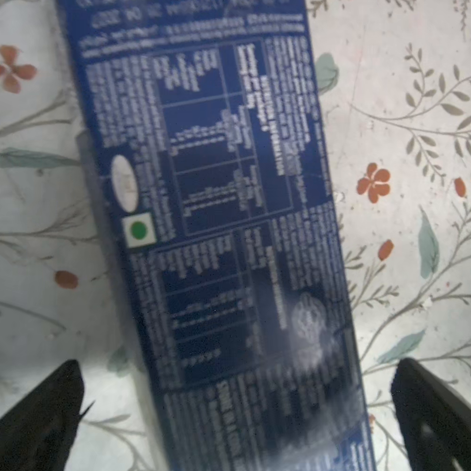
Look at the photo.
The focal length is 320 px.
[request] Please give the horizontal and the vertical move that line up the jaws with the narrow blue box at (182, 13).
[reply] 15 mm to the left, then 91 mm up
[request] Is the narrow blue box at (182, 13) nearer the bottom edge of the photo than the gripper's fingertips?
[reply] no
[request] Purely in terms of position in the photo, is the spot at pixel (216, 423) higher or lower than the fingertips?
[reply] lower
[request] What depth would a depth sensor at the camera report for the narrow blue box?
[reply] ~84 mm
